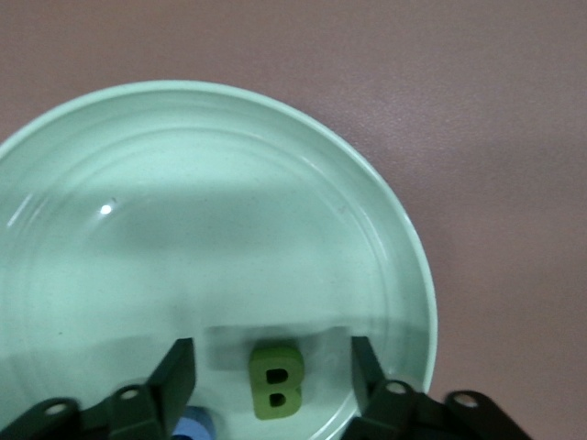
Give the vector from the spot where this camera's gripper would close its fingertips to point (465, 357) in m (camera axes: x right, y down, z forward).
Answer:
(0.092, 0.005, 0.005)

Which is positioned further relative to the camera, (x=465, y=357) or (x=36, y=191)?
(x=465, y=357)

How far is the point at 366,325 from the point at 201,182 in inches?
3.73

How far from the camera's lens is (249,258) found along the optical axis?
156mm

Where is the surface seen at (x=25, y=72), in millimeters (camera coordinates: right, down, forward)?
(-114, -62, 148)

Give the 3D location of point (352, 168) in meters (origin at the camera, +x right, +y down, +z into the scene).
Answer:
(0.021, -0.020, 0.133)

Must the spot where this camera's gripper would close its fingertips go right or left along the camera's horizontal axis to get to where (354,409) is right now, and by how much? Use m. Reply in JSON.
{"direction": "right", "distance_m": 0.037}

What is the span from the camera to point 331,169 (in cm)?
13.9

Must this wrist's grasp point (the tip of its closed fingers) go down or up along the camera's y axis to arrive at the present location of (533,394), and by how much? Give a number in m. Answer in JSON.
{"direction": "down", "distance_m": 0.025}

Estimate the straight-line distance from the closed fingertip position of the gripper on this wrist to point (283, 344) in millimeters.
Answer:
7

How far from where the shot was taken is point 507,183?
0.519 feet

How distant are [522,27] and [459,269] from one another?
0.354 ft

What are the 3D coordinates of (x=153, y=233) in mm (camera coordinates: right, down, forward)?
(-62, 5, 154)

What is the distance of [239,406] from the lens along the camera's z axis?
0.544 ft

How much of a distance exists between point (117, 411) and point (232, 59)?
0.441 ft

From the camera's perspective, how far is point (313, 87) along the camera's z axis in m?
0.151

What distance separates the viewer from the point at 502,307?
0.166 metres

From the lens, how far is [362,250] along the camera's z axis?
150 millimetres

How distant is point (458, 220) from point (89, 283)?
16.7cm

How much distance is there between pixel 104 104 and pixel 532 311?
0.204 metres

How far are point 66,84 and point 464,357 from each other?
0.217 m

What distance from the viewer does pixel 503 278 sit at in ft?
0.538

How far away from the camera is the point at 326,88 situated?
15.1 centimetres

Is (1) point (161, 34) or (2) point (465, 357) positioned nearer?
(1) point (161, 34)
